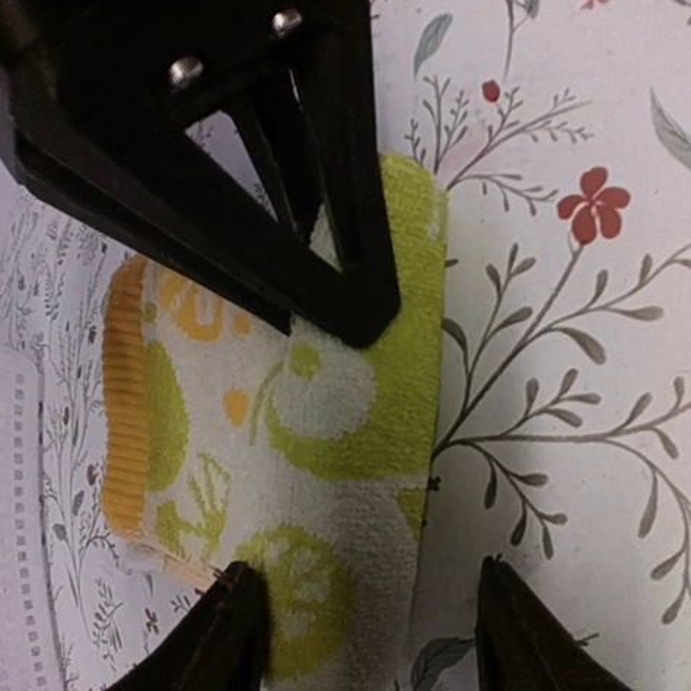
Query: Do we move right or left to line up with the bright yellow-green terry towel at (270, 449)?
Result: left
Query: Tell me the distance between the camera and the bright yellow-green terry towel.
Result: 96 millimeters
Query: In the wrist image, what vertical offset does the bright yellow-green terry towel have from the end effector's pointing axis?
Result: up 25 millimeters
